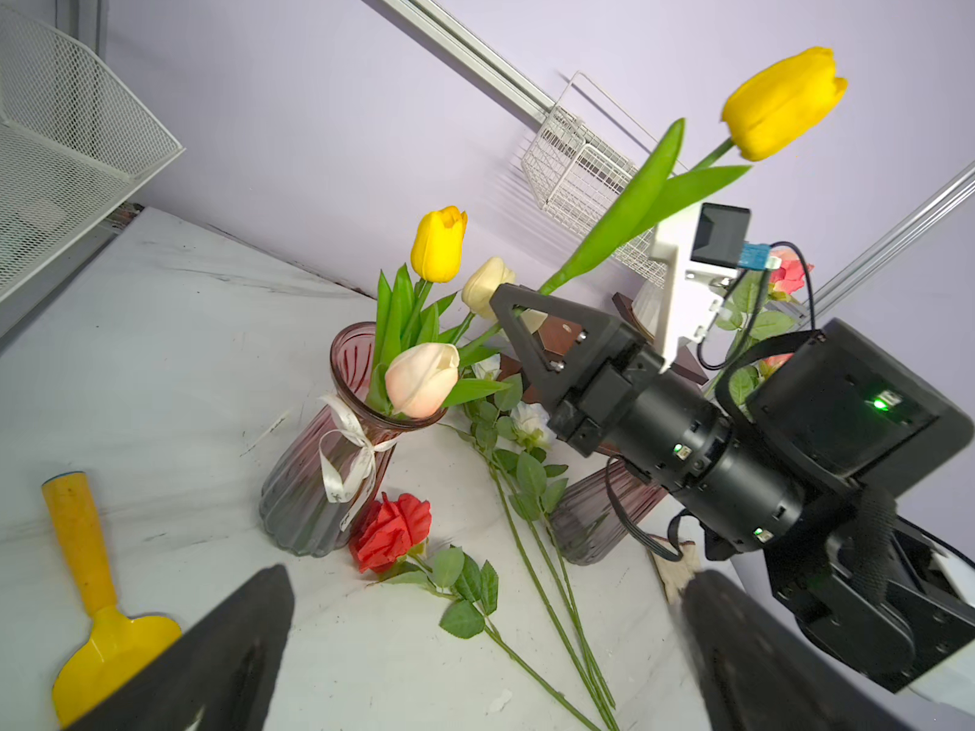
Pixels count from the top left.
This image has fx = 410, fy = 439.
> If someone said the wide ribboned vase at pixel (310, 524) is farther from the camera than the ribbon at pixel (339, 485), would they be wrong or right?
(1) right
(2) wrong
1
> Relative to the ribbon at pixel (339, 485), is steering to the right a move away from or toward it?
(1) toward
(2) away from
2
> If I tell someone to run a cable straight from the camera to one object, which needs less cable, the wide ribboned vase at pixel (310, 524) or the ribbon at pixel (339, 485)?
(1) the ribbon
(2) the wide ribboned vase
1
